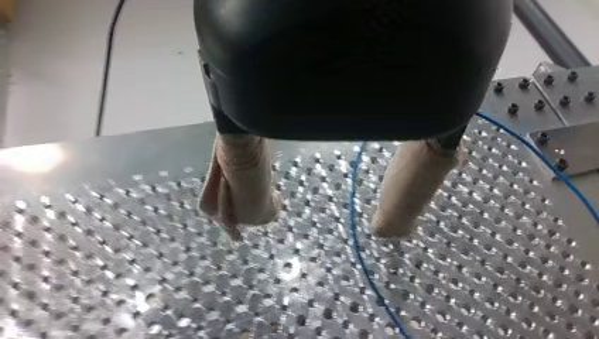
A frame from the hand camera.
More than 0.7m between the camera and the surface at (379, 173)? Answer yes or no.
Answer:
No
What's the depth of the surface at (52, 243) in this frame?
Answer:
Roughly 0.321m.
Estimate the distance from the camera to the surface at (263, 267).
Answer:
0.323m from the camera.
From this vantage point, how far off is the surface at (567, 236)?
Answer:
I'd estimate 0.354m.
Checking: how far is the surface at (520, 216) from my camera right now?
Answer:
That's 0.362m.
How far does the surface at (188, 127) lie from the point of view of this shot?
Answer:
Estimated at 0.387m.
